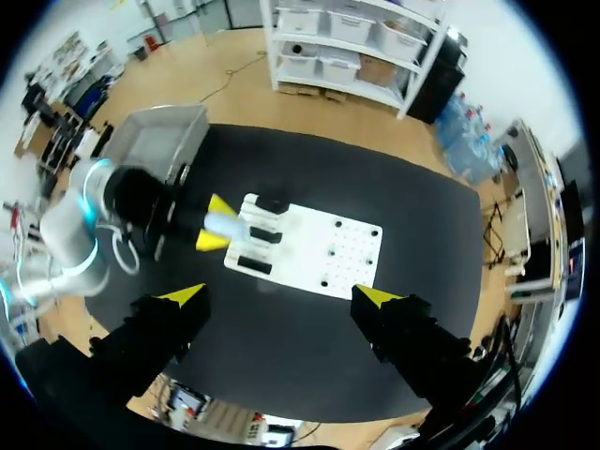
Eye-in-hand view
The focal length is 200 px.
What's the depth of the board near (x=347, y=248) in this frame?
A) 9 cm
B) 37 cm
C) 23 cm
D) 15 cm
B

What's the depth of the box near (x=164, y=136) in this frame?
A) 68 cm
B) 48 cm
B

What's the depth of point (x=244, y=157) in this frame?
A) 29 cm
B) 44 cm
B

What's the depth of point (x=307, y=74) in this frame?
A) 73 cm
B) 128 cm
B

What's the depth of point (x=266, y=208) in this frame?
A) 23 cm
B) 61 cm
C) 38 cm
C

